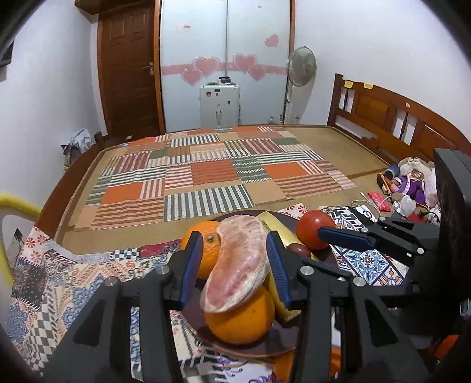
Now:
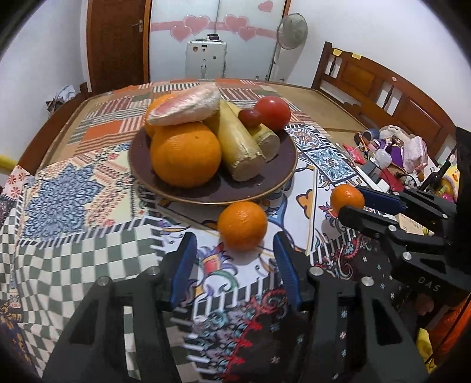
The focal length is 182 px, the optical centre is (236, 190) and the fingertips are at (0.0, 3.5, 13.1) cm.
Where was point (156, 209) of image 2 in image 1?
[213, 348]
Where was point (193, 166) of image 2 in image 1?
[252, 334]
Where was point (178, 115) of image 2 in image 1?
[237, 305]
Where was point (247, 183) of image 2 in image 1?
[296, 320]
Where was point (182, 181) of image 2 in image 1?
[241, 342]
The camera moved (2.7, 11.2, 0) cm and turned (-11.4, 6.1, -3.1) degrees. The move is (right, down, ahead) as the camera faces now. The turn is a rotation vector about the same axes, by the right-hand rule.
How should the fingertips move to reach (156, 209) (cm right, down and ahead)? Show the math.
Same point in image 1: (213, 348)
Lens distortion: too large to triangulate
Estimated depth ≈ 15.5 cm
Right of the camera ≈ -7.3 cm
Down from the camera ≈ 1.8 cm
Offset = (right, down, depth) - fingertips = (-7.3, 1.8, 15.5) - (0.0, 3.5, 13.1) = (-7.3, -1.7, 2.4) cm
Between the fingers? no
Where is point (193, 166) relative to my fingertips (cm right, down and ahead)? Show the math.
Same point in image 1: (252, 334)
Lens distortion: too large to triangulate
Estimated depth ≈ 13.4 cm
Right of the camera = (x - centre x) · depth / focal length = (193 - 236) · 13.4 / 182 = -3.2 cm
Down from the camera = (y - centre y) · depth / focal length = (166 - 190) · 13.4 / 182 = -1.8 cm
Offset = (right, down, depth) - fingertips = (-3.2, -1.8, 13.4) - (0.0, 3.5, 13.1) = (-3.2, -5.3, 0.3) cm
Between the fingers? no
